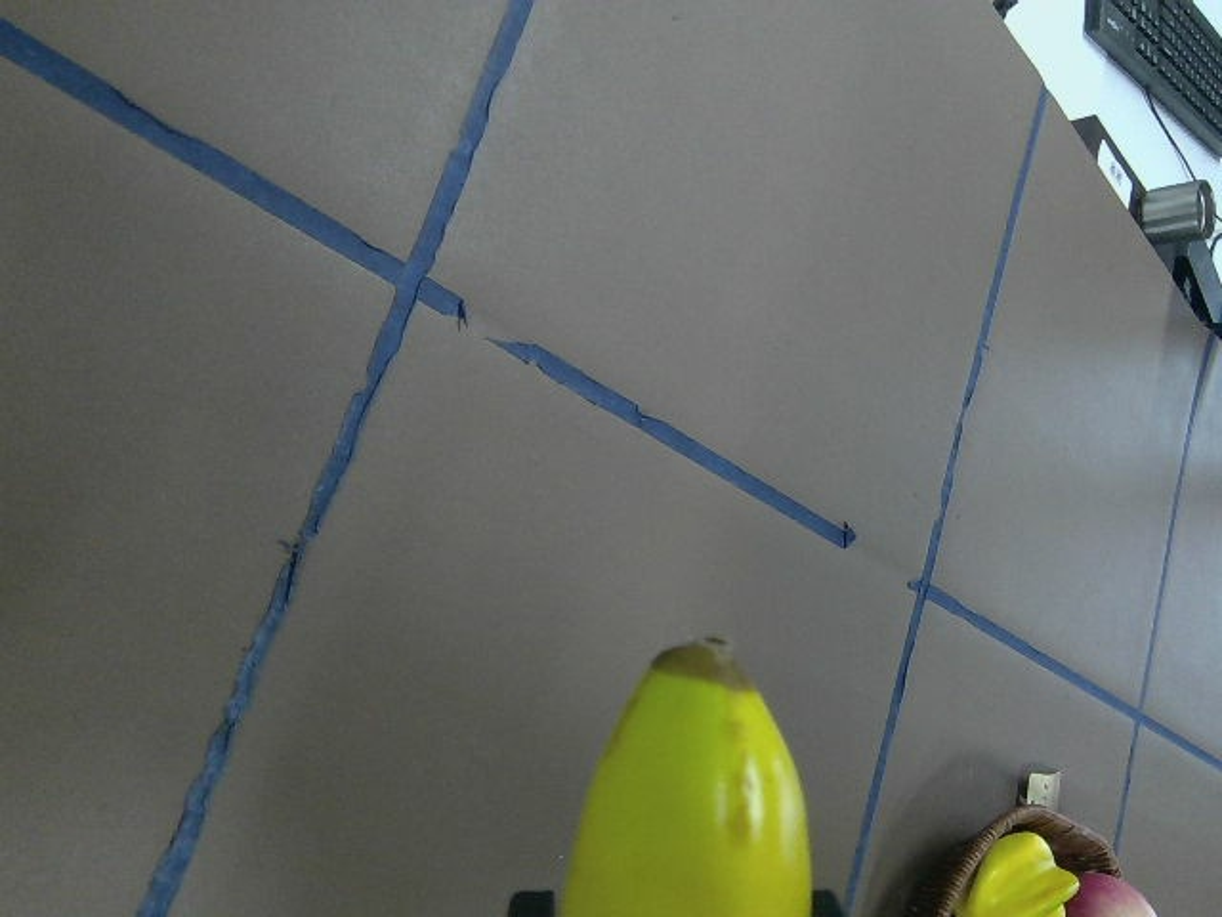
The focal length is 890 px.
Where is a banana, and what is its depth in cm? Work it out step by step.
Pixel: (694, 816)
Endpoints: (594, 777), (797, 777)
Apparent size = 797 − 594 = 203 px
True size ≈ 3.5 cm
Distance from the camera = focal length × true size / apparent size = 890 × 3.5 / 203 = 15.3 cm
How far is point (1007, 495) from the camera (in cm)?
64.6
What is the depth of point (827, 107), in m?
0.502
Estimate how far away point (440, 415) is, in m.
0.352
